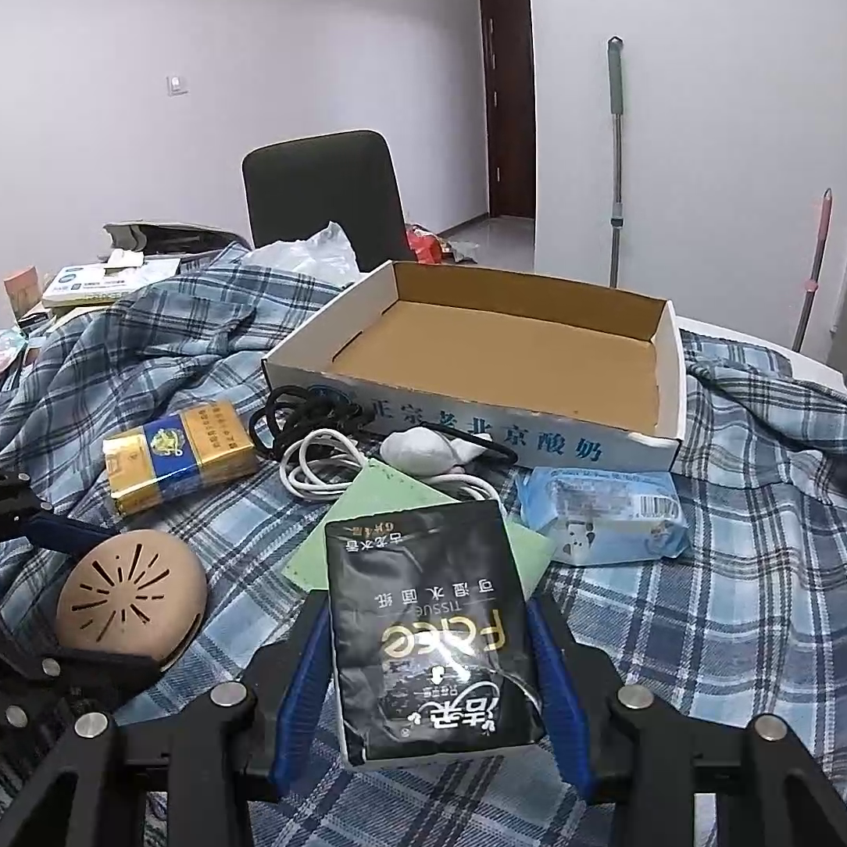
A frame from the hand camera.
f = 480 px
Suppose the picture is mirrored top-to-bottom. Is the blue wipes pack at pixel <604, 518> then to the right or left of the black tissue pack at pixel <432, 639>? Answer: right
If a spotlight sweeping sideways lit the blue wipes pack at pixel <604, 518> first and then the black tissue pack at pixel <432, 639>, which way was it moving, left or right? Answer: left
